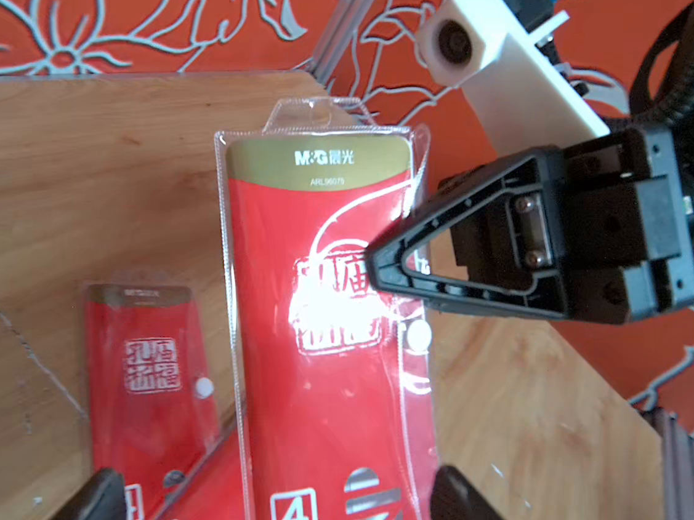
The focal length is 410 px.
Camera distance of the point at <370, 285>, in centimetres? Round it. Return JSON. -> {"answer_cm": 18}
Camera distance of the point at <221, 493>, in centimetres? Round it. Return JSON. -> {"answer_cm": 24}
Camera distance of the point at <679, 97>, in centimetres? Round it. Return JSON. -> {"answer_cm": 20}
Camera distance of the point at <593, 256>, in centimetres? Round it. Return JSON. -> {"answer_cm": 19}
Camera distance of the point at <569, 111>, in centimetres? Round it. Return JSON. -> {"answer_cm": 21}
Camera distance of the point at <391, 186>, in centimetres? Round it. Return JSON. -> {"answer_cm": 18}
